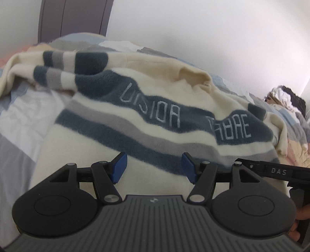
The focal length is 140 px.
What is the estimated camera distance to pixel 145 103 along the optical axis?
0.28 m

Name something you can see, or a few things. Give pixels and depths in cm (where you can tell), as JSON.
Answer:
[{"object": "cream fleece sweater", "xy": [155, 108], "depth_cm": 28.1}, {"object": "patchwork quilt", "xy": [23, 116]}]

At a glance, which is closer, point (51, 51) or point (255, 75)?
point (51, 51)

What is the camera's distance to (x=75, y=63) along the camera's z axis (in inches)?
10.47

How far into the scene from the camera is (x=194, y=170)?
4.05 inches

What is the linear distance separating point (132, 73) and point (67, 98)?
0.15 metres

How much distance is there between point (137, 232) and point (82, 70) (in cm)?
32.2

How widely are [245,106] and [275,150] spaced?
14.9cm

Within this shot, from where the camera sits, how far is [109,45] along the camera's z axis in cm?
58.7

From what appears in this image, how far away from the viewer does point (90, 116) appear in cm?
20.1

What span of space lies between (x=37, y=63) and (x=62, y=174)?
0.32 metres

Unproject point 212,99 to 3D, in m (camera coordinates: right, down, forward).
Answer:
(0.166, -0.068, 0.397)

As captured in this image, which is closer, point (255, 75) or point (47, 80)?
point (47, 80)

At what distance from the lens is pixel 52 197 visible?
0.168 ft

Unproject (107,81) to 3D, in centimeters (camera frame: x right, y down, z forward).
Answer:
(-9.1, -7.9, 26.0)

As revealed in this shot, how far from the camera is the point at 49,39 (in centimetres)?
106.7

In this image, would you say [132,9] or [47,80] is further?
[132,9]

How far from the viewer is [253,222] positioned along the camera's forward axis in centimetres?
3.8
